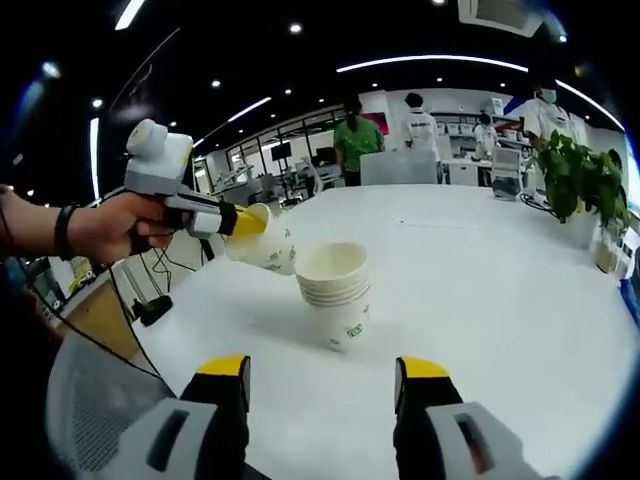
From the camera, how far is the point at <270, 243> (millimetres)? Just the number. 229
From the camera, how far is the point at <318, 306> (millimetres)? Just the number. 207
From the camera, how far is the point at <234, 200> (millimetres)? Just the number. 4153
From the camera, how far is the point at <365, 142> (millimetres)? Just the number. 1649
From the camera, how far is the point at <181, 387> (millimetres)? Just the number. 197
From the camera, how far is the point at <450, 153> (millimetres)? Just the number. 2148
